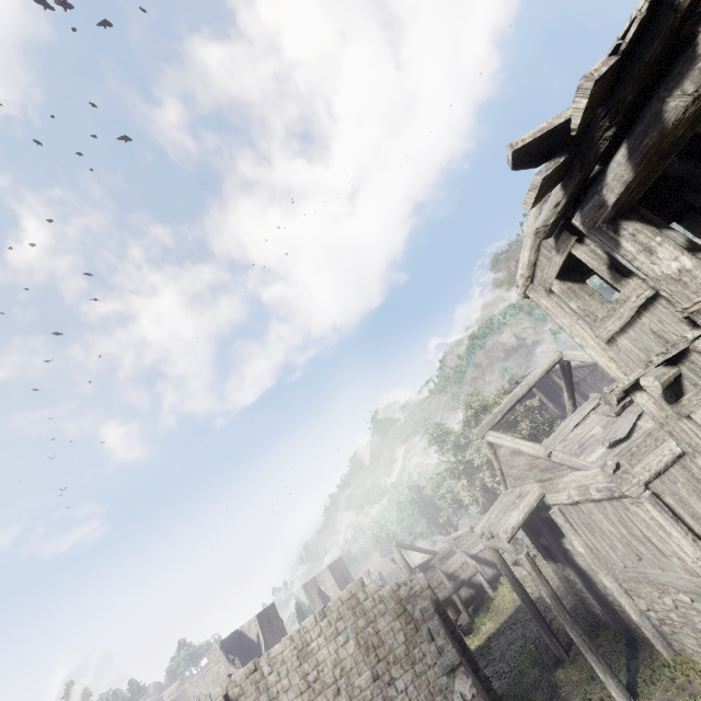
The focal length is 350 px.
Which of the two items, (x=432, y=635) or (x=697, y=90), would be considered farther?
(x=432, y=635)

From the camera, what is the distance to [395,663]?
14758mm

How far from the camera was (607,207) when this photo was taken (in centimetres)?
459

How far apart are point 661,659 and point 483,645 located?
12.2 meters

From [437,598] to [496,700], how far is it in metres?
3.77

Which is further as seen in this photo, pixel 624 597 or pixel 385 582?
pixel 385 582

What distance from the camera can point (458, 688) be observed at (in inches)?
457

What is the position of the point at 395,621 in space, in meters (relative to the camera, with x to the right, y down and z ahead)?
(1.99, 11.90, 15.38)

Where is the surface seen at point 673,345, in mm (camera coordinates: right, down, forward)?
(4609, -70, 5008)

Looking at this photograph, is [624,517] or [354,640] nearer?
[624,517]

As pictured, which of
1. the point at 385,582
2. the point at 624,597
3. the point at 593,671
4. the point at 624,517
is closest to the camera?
the point at 624,517

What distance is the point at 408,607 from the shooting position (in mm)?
15281

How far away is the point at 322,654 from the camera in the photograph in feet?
49.7

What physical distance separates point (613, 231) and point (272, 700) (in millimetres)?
20348

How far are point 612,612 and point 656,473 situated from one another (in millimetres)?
7876

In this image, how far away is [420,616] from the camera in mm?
14312

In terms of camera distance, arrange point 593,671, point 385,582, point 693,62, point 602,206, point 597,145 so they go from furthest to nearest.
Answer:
point 385,582, point 593,671, point 602,206, point 597,145, point 693,62

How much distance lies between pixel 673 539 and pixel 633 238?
7660mm

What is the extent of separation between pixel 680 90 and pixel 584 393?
1434 inches

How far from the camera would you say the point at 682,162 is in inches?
204

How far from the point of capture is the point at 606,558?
11422mm

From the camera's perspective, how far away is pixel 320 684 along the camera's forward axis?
14.8 m

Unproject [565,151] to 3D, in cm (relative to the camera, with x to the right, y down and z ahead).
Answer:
(262, -242, 427)
